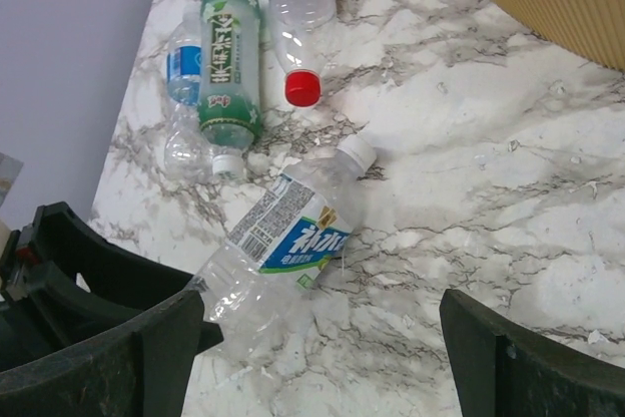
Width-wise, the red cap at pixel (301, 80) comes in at 3.0 cm.
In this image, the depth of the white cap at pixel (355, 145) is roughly 35.3 cm.
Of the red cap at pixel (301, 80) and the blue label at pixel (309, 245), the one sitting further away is the red cap.
